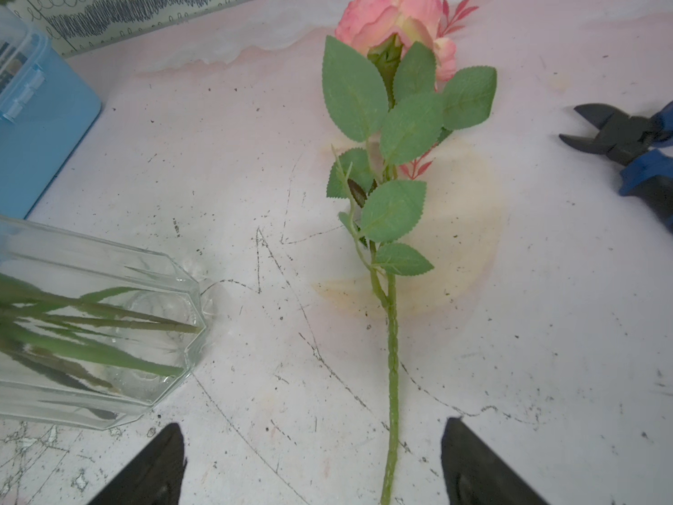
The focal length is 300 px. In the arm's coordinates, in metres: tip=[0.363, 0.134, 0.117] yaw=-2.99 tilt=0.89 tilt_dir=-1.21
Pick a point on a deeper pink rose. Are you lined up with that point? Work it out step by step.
Deeper pink rose: at (374, 19)
Going straight down, the gripper lands at: (350, 422)
Error right in the image ≈ 0.034 m
Error up in the image ≈ 0.200 m
Image right, in the arm's axes = (cos(yaw), sin(yaw)) = (cos(-2.99), sin(-2.99)) = (-0.989, -0.151)
Image up, in the arm's axes = (-sin(yaw), cos(yaw)) = (0.151, -0.989)
Move = error right × image right + error up × image up = 0.034 × (-0.989, -0.151) + 0.200 × (0.151, -0.989) = (-0.003, -0.203) m
New position = tip + move = (0.363, 0.134) + (-0.003, -0.203) = (0.360, -0.069) m
Length of the move = √((-0.003)² + (-0.203)²) = 0.203 m
Lined up (within 0.02 m)? 0.203 ≥ 0.02, so no
